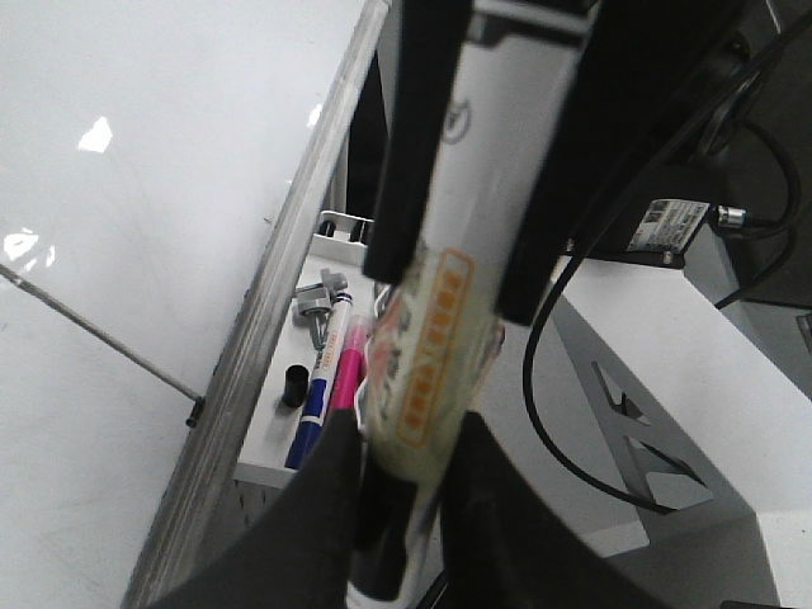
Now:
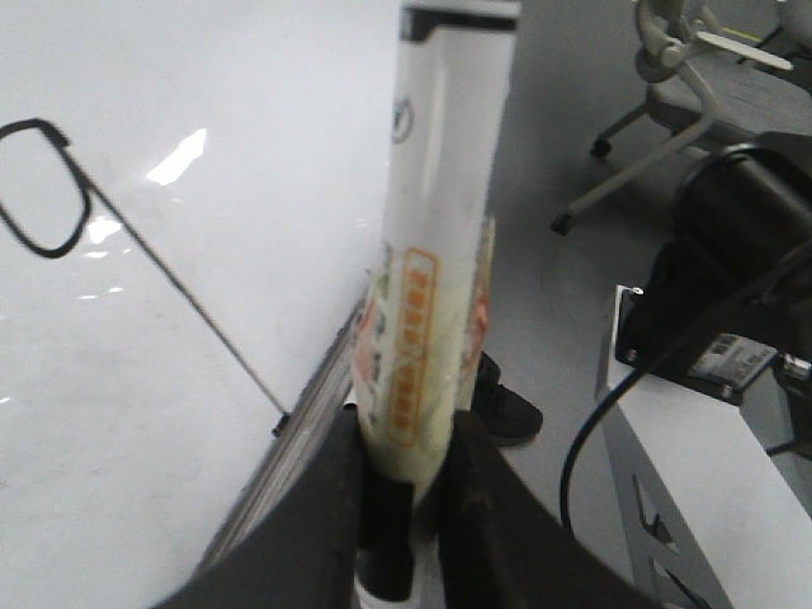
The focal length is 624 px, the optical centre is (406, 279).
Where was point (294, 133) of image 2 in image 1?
[132, 79]
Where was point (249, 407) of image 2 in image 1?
[151, 403]
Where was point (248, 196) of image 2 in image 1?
[87, 162]
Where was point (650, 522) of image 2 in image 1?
[617, 402]
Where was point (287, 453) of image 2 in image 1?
[209, 442]
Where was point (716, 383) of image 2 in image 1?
[656, 252]
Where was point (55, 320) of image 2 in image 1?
out of view
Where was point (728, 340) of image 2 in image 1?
[661, 206]
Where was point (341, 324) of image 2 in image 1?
[248, 284]
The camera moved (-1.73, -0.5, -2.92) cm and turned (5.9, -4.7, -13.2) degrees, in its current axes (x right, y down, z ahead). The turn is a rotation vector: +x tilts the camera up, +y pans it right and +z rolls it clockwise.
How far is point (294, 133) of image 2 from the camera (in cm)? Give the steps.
Same point in image 1: (132, 79)
Lens distortion: small
With the camera's turn undone = (132, 79) rotated by (-5.9, 4.7, 13.2) degrees = (240, 104)
Parallax in x = 240 − 294 = -54 px
Pixels from centre = 240 − 406 = -166 px
Depth = (focal length × move right − pixels from centre × move ahead) ÷ parallax = (624 × (-1.73) − (-166) × (-2.92)) ÷ (-54) = (-1079.52 − 484.72) ÷ (-54) = -1564.24 ÷ (-54) = 29.0 cm
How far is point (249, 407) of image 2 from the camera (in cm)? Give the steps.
Same point in image 1: (151, 403)
Lens distortion: small
With the camera's turn undone = (151, 403) rotated by (-5.9, 4.7, 13.2) degrees = (176, 410)
Parallax in x = 176 − 249 = -73 px
Pixels from centre = 176 − 406 = -230 px
Depth = (focal length × move right − pixels from centre × move ahead) ÷ parallax = (624 × (-1.73) − (-230) × (-2.92)) ÷ (-73) = (-1079.52 − 671.6) ÷ (-73) = -1751.12 ÷ (-73) = 24.0 cm
